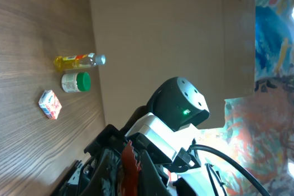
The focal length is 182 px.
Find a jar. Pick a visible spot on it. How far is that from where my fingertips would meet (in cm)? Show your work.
Where the fingertips would meet: pixel (125, 160), depth ≈ 9.5 cm
Jar: pixel (76, 82), depth ≈ 60.5 cm
Ahead = object depth - fingertip depth = 60.5 - 9.5 = 51.0 cm
Right of the fingertips ≈ -16.7 cm
Down from the fingertips ≈ -7.9 cm
Straight-line distance = √(ahead² + right² + down²) = √(51.0² + (-16.7)² + (-7.9)²) = 54.2 cm
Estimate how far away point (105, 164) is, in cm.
7.8
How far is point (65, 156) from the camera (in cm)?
61.4
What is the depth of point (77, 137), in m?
0.704
